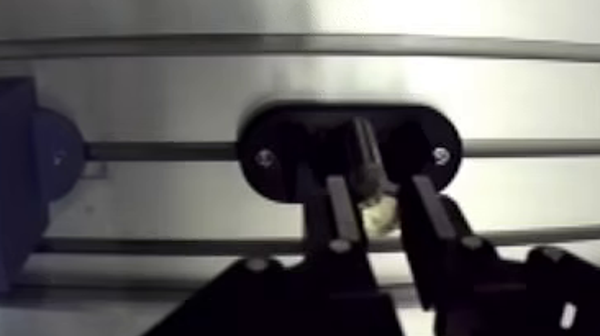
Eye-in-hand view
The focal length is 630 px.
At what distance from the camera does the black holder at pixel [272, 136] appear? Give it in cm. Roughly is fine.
Approximately 28 cm
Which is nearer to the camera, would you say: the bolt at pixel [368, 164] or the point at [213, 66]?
The bolt at pixel [368, 164]
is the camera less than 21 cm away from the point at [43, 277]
No
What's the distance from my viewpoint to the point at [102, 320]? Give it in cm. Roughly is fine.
Approximately 30 cm
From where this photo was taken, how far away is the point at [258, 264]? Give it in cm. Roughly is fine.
Approximately 13 cm
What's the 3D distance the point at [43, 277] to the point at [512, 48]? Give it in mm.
Approximately 266 mm
